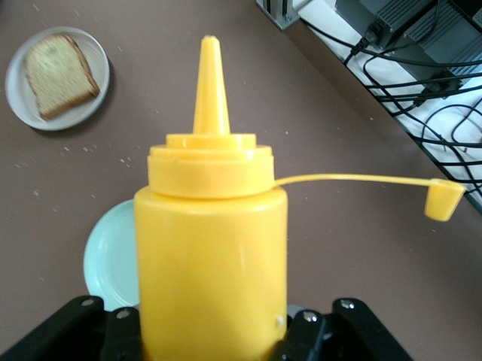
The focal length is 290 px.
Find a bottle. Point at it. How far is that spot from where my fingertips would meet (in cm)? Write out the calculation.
Where the fingertips would meet: at (223, 287), depth ~ 16.4 cm
Bottle: at (212, 208), depth ~ 8.0 cm
Forward = object depth - fingertip depth = 8.0 - 16.4 = -8.4 cm
Right of the fingertips ~ 0.2 cm
Down from the fingertips ~ -5.2 cm
Total distance = sqrt(forward**2 + right**2 + down**2) = sqrt((-8.4)**2 + 0.2**2 + (-5.2)**2) = 9.9 cm
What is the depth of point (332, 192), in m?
0.47
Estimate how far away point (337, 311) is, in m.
0.10
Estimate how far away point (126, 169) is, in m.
0.51
